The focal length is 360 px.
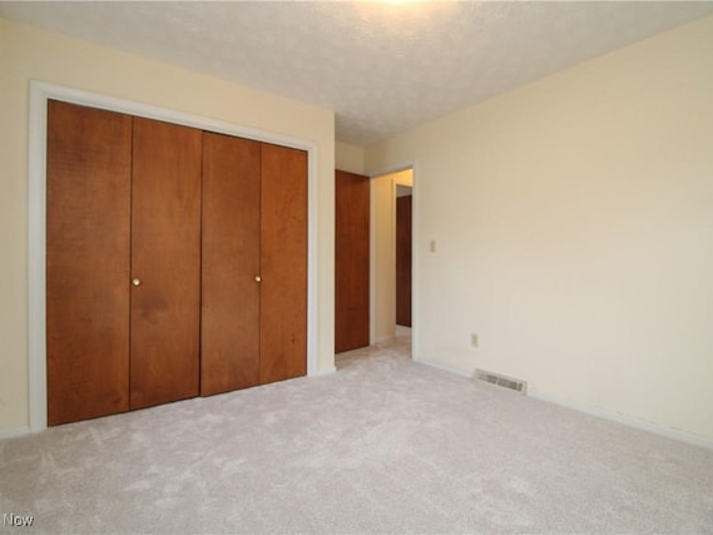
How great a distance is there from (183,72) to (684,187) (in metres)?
3.38

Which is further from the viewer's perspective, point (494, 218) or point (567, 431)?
point (494, 218)

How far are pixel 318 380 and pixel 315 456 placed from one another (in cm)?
124

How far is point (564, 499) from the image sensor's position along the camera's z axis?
1.56 meters

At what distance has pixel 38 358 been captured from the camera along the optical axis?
7.25ft

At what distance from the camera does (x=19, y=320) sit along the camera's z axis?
2.17 meters

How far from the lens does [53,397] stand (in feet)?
7.46

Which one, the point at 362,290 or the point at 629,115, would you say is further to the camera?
the point at 362,290

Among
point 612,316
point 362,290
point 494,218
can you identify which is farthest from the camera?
point 362,290

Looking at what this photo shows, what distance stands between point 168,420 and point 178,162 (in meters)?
1.80

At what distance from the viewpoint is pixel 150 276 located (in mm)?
2572

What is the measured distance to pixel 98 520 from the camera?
4.80ft

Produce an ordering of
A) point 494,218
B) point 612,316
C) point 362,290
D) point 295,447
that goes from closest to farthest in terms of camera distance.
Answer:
point 295,447 < point 612,316 < point 494,218 < point 362,290

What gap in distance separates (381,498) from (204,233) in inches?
85.0

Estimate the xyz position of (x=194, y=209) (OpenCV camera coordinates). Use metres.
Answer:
(-1.21, -0.43, 2.72)

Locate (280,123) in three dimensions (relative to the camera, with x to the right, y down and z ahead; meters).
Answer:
(-0.65, -1.23, 3.08)

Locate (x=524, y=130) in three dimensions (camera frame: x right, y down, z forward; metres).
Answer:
(1.35, -1.10, 2.84)

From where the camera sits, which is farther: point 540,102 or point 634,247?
point 540,102

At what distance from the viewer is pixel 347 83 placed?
2.79 m

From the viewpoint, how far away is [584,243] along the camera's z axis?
8.21 feet

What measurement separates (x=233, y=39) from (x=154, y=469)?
97.3 inches

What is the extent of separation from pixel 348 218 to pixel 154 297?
225 cm

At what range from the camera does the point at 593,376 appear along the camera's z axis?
97.3 inches
